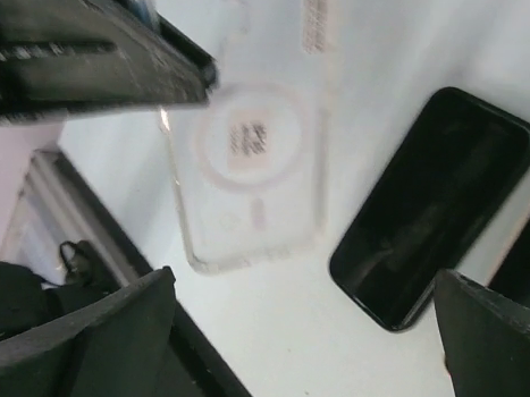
Measured across, the dark phone at (465, 152) comes to 74 mm.
Physically, the dark phone at (465, 152) is about 150 mm in length.
The distance from the camera to the dark phone at (465, 152) is 267 mm.
